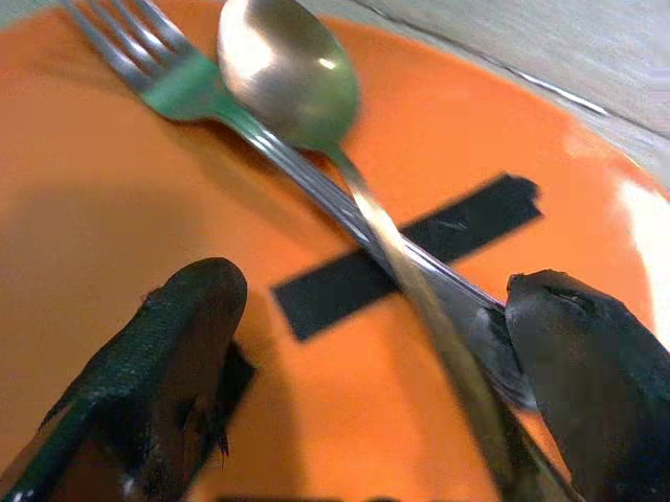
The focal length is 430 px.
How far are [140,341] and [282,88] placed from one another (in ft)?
0.276

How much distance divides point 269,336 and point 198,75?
0.081m

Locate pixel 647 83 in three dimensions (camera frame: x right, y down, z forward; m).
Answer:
(0.121, -0.066, 0.166)

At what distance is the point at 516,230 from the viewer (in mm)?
127

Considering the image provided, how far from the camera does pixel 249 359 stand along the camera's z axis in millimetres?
103

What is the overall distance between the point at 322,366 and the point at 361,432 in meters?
0.018

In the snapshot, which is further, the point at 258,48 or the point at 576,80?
the point at 576,80

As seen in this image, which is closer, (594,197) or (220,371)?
(220,371)

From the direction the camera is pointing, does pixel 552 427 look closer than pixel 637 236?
Yes

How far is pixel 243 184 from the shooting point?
4.98 inches

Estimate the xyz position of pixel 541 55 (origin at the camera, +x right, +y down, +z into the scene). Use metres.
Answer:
(0.082, -0.078, 0.170)

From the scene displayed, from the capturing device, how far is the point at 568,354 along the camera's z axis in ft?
0.255

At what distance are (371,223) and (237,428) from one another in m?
0.060

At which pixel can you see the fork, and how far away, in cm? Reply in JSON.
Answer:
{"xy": [172, 76], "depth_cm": 12.9}

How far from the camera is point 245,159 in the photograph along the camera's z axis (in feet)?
0.423

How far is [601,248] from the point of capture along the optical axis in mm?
125

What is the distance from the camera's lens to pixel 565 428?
0.079 metres

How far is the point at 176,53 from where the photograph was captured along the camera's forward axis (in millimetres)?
130
